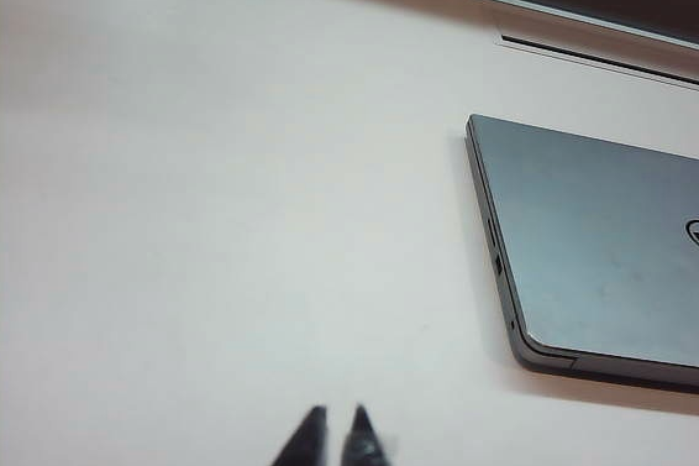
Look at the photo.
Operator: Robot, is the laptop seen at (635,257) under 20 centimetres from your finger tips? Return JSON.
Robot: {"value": false}
